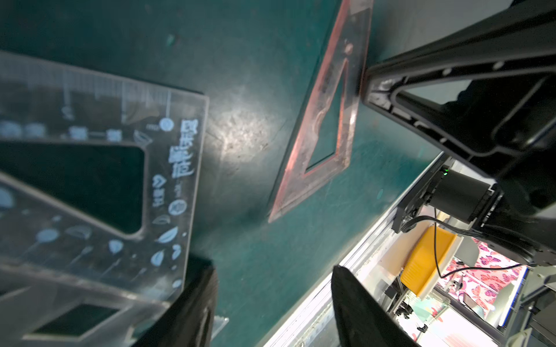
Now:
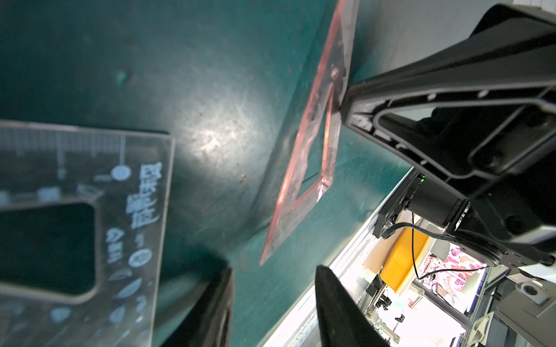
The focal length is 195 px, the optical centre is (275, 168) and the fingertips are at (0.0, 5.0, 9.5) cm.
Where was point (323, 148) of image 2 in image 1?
[338, 125]
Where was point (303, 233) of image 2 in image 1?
[320, 213]
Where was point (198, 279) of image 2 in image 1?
[223, 239]
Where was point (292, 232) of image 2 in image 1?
[302, 202]
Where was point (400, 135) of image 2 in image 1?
[419, 113]
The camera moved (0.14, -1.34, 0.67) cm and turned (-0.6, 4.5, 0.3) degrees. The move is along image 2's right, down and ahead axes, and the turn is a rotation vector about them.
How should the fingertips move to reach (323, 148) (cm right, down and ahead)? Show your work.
In image 1: (338, 125)
Lens distortion: small
Without the rotation = (338, 125) rotated by (0.6, -4.5, -0.3) degrees = (321, 124)
Parallax in y = 124 - 148 = -24 px
Pixels from centre = 124 - 168 = -44 px
Depth = (focal length × move down - pixels from centre × move ahead) / parallax = (195 × (-1.34) - (-44) × 0.67) / (-24) = (-261.3 - (-29.48)) / (-24) = -231.82 / (-24) = 9.7 cm
Right of the camera = (x - centre x) × depth / focal length = (323 - 275) × 9.7 / 195 = 2.4 cm
Down from the camera = (y - centre y) × depth / focal length = (148 - 168) × 9.7 / 195 = -1.0 cm
Offset = (right, down, depth) - fingertips = (2.4, -1.0, 9.7) - (0.0, 5.0, 9.5) = (2.4, -6.0, 0.2) cm
Would the fingertips close on that exact spot? no
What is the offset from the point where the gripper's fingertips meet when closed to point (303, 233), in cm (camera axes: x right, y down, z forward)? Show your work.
In image 1: (320, 213)
Lens distortion: small
Without the rotation = (320, 213) rotated by (0.6, -4.5, -0.3) degrees = (304, 210)
Parallax in y = 210 - 233 = -23 px
Pixels from centre = 210 - 168 = 42 px
Depth = (focal length × move down - pixels from centre × move ahead) / parallax = (195 × (-1.34) - 42 × 0.67) / (-23) = (-261.3 - 28.14) / (-23) = -289.44 / (-23) = 12.6 cm
Right of the camera ≈ 1.9 cm
Down from the camera ≈ 3.9 cm
Offset = (right, down, depth) - fingertips = (1.9, 3.9, 12.6) - (0.0, 5.0, 9.5) = (1.9, -1.1, 3.1) cm
Would the fingertips close on that exact spot? no
